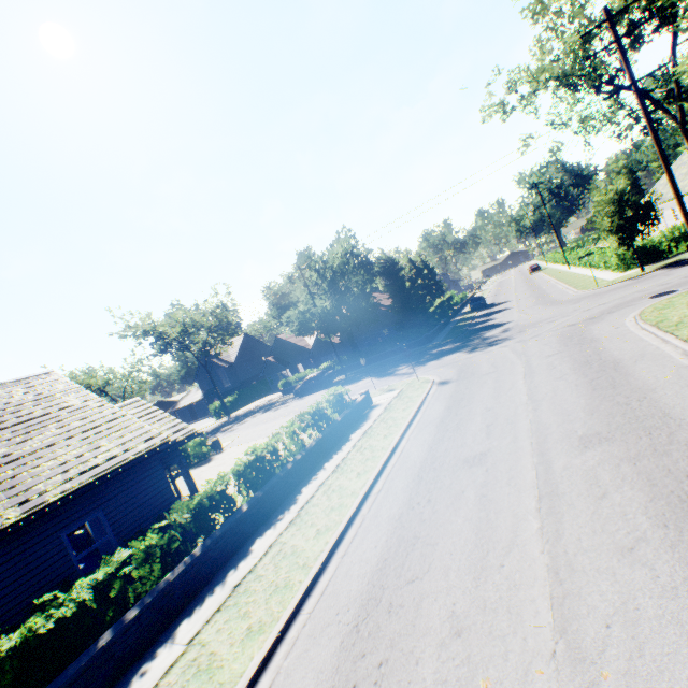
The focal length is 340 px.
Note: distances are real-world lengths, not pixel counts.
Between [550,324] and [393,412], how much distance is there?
11.4 meters

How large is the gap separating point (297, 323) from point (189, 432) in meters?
24.2

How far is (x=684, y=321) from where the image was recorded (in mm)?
11828

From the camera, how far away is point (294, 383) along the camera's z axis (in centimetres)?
4162

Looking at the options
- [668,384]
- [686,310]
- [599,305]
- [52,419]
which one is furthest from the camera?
[599,305]

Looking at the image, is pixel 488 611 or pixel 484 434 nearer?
pixel 488 611

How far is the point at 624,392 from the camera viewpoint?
9.18 meters

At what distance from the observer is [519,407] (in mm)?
10969

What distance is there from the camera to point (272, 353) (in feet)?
178

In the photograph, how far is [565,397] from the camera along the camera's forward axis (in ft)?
33.9

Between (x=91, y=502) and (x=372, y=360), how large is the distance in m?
28.3

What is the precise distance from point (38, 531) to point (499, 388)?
1490 cm

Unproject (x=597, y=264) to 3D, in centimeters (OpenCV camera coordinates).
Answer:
(2431, -759, 3303)

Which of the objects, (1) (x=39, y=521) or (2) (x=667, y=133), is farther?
(2) (x=667, y=133)

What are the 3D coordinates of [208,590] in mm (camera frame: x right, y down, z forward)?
(-3258, 5911, 8242)

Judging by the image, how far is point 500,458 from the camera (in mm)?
8617

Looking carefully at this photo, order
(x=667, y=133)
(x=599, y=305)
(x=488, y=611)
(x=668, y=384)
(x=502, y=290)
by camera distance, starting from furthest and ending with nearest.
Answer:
1. (x=667, y=133)
2. (x=502, y=290)
3. (x=599, y=305)
4. (x=668, y=384)
5. (x=488, y=611)

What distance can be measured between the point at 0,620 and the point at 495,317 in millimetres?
33527

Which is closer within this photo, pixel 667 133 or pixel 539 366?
pixel 539 366

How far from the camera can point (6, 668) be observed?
592 centimetres

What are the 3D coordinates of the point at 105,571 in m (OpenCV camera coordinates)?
(-5.40, 5.16, 7.80)

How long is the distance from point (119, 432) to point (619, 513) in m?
13.6

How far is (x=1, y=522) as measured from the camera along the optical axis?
8148 mm
